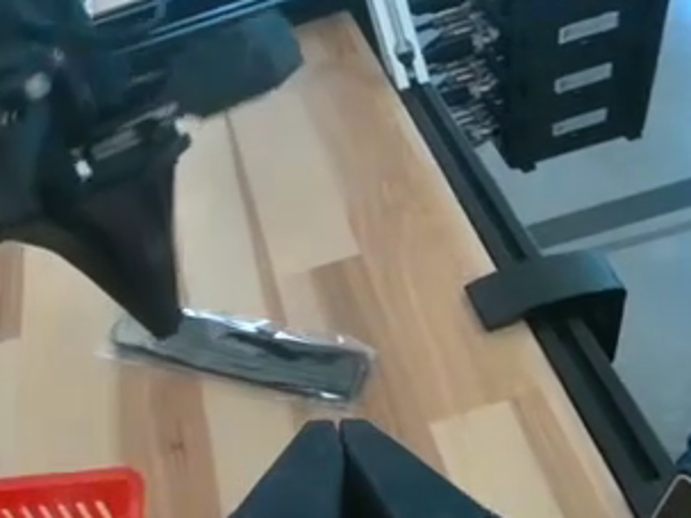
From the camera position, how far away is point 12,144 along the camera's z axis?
0.202m

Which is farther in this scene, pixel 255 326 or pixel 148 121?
pixel 255 326

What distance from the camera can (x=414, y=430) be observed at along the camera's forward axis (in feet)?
0.954

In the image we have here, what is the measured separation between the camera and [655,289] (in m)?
1.391

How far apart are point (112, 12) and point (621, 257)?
1159 mm

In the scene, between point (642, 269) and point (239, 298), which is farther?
point (642, 269)

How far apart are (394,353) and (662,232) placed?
1.310m

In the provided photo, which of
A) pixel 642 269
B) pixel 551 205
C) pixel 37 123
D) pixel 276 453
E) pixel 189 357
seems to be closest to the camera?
pixel 37 123

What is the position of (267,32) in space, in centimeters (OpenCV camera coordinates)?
(-2.6, -7.2, 24.3)

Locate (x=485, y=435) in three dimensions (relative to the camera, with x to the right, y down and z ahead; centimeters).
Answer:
(5.3, 6.8, 28.5)

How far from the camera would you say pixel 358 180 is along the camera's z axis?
402mm

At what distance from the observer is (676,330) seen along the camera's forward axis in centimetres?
132.3

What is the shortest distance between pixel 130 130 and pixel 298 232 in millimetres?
135

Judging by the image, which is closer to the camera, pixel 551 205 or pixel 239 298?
pixel 239 298

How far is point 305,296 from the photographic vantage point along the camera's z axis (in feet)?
1.147

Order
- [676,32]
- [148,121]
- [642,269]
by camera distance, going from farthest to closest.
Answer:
[676,32], [642,269], [148,121]

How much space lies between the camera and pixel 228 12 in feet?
1.742

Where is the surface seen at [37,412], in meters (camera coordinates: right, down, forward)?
(-0.144, 0.071, 0.327)

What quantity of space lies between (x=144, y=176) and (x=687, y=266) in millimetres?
1351

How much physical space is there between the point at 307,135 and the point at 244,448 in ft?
0.678

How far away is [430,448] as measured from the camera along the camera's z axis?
0.933 feet

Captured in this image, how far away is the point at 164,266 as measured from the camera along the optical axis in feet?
0.950
